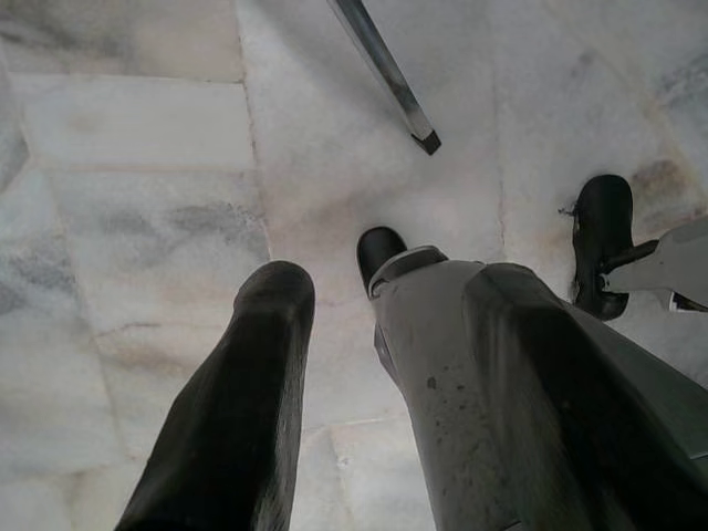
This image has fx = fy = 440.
The spot at <94, 366> sits 62.3cm from the camera.
From where the picture was taken, the spot at <37, 287> is about 60.4cm away.
The spot at <364, 102> is at a depth of 55.2cm.
A straight line from the spot at <94, 366> to the spot at <323, 306> would be 33.6cm long.
The direct distance between the spot at <545, 225> and the spot at <156, 16> works out to 55.6cm.
The spot at <323, 306> lies at roughly 60.2cm from the camera.
The camera depth at the spot at <156, 16> is 53.8cm.
The picture puts the spot at <625, 72> at a depth of 54.9cm.
